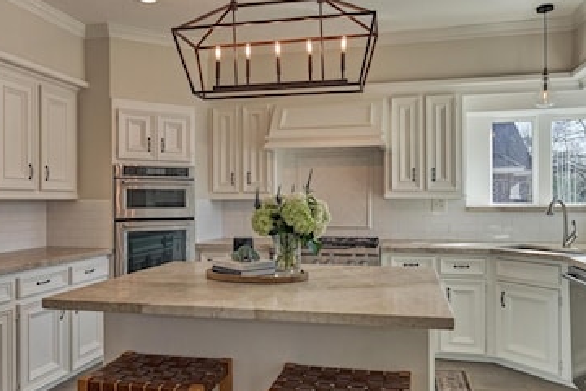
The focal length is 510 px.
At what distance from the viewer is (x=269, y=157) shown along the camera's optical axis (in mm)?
4622

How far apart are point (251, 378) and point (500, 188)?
3.23 metres

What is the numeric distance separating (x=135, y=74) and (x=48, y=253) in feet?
5.32

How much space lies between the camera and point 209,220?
4.80m

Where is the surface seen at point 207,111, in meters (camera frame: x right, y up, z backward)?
(-0.80, 0.78, -4.73)

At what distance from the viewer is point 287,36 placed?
4.49 meters

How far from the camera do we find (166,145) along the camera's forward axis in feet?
14.3

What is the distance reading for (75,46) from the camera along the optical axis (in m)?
4.09

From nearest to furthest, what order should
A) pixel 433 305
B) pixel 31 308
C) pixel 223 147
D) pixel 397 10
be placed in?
pixel 433 305 < pixel 31 308 < pixel 397 10 < pixel 223 147

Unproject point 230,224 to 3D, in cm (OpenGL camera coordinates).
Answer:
(-62, -28, -501)

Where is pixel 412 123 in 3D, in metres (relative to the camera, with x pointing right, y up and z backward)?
(1.01, 0.61, -4.29)

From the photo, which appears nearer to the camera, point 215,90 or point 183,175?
point 215,90

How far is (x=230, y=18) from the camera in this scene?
3962 millimetres

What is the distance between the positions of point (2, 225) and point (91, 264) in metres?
0.70

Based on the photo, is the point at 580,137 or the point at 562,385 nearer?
the point at 562,385

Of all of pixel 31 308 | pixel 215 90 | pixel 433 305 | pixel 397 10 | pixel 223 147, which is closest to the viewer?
pixel 433 305

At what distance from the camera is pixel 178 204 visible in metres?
4.39

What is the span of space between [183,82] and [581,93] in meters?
3.38

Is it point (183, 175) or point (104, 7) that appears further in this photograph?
point (183, 175)

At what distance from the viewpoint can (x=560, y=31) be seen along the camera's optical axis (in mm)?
4043

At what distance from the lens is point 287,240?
2.46m

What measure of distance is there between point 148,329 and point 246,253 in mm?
612

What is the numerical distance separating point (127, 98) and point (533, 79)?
3.27 metres
